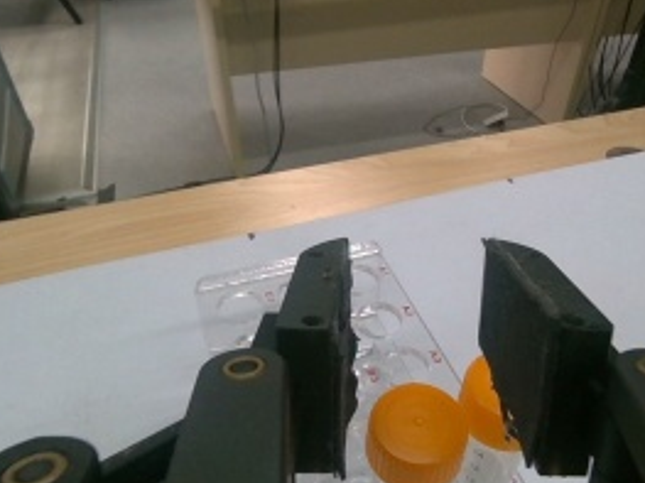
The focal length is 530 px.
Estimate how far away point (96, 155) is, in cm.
174.8
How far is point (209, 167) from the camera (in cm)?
169.4
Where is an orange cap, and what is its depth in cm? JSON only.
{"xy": [418, 430], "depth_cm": 10.9}
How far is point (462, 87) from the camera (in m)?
2.202
